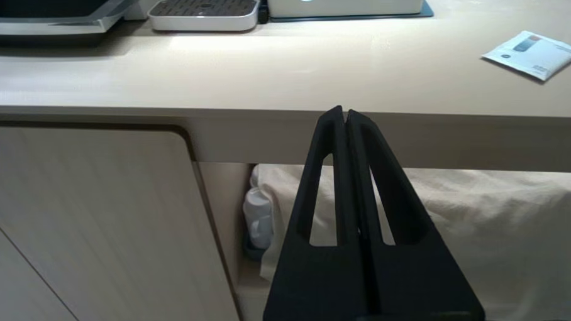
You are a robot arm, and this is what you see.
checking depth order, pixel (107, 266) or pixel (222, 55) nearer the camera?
Pixel (222, 55)

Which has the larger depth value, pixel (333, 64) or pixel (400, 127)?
Pixel (333, 64)

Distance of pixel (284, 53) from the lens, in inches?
25.0 in

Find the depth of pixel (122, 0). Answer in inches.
27.3 in

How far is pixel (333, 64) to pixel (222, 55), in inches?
6.9 in

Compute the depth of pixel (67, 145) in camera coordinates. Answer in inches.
23.7 in

